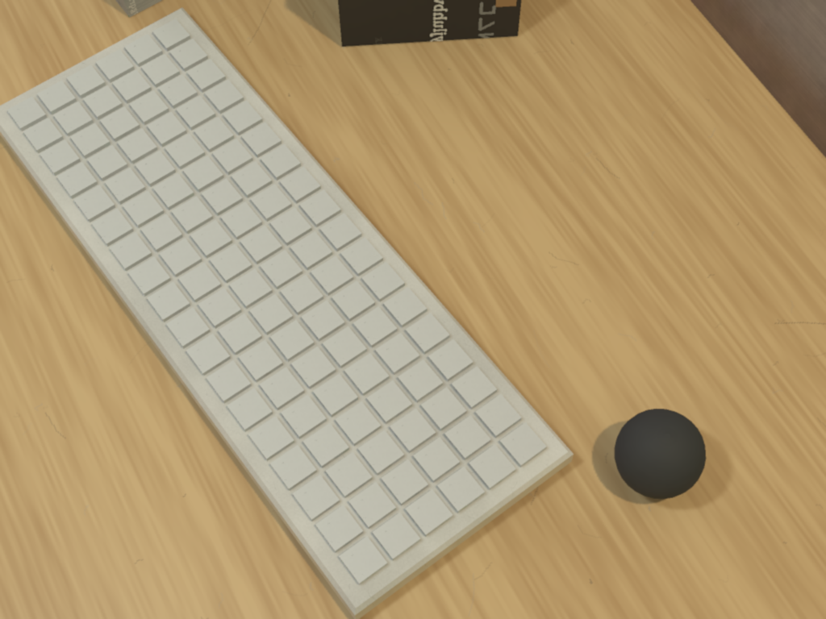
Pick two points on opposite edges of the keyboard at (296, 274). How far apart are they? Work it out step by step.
Real span ≈ 13.0 cm
Opposite edges: (171, 368), (369, 221)
Span in pixels = √((369 - 171)² + (368 - 221)²) = 247 px
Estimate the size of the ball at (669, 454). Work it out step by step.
Real span ≈ 4.2 cm
Opposite edges: (614, 454), (705, 454)
Span in pixels = 705 - 614 = 91 px
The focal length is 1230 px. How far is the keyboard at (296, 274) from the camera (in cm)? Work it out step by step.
Distance = focal length × real span / span in pixels = 1230 × 13.0 / 247 = 64.7 cm
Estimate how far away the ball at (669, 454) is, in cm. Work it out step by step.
Distance = focal length × real span / span in pixels = 1230 × 4.2 / 91 = 56.8 cm
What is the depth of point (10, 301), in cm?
65.1
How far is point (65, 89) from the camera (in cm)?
69.8
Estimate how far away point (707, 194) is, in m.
0.680
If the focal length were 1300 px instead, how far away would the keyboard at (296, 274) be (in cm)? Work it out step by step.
Distance = focal length × real span / span in pixels = 1300 × 13.0 / 247 = 68.4 cm
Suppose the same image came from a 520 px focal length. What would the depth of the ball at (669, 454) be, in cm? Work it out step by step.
Distance = focal length × real span / span in pixels = 520 × 4.2 / 91 = 24.0 cm
